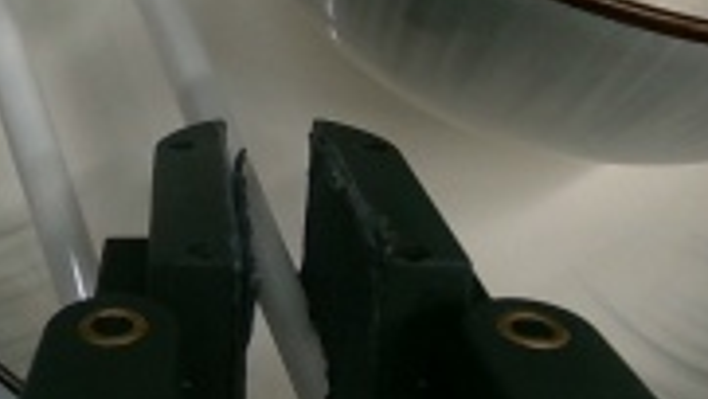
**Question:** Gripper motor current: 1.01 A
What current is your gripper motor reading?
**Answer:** My gripper motor current reads 1.01 A.

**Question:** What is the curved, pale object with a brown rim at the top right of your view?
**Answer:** It looks like part of a bowl or similar round dish.

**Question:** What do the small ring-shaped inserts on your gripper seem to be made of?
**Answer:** Brass-coloured metal

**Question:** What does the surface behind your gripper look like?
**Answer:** A smooth, pale off-white surface

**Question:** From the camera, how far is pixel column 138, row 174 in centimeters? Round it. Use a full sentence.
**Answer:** Seen from the camera, pixel column 138, row 174 lies at a depth of 14 centimeters.

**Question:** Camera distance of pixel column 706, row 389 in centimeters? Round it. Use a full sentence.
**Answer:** Pixel column 706, row 389 lies at roughly 13 centimeters from the camera.

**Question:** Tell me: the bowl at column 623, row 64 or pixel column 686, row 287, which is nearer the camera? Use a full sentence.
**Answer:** Checking the bowl at column 623, row 64 against pixel column 686, row 287, the one with less depth is the bowl at column 623, row 64.

